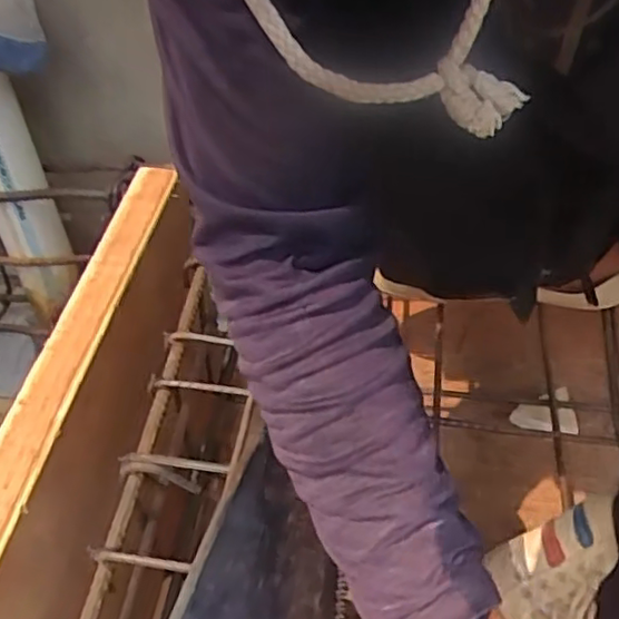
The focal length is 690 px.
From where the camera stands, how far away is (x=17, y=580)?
17.73 inches

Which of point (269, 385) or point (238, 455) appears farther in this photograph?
point (238, 455)

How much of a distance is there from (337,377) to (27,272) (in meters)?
0.72

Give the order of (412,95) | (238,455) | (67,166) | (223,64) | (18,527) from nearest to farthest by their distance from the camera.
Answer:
(412,95) < (223,64) < (18,527) < (238,455) < (67,166)

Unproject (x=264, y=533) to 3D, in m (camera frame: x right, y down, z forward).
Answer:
(-0.031, 0.154, 0.473)

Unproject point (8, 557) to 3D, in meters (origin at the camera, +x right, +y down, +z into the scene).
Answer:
(-0.194, 0.159, 0.441)

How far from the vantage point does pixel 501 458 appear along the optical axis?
0.62 m

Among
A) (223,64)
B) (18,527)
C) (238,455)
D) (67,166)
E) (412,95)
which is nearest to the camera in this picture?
(412,95)

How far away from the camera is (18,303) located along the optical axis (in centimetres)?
105.5

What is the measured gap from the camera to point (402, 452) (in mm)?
320

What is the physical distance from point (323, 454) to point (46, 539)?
10.57 inches

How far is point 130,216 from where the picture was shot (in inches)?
26.63

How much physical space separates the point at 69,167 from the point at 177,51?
0.67 m

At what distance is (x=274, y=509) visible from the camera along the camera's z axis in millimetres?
485

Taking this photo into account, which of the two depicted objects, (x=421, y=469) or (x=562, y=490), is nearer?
(x=421, y=469)

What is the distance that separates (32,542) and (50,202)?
1.815 feet

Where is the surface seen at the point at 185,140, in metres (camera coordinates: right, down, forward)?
(-0.062, -0.084, 0.347)

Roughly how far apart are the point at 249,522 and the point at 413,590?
0.21 meters

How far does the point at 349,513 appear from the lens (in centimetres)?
31.2

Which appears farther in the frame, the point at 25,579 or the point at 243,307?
the point at 25,579

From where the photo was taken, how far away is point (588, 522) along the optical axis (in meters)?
0.42

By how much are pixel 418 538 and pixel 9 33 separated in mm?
685

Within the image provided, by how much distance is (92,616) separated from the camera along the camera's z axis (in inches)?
17.83
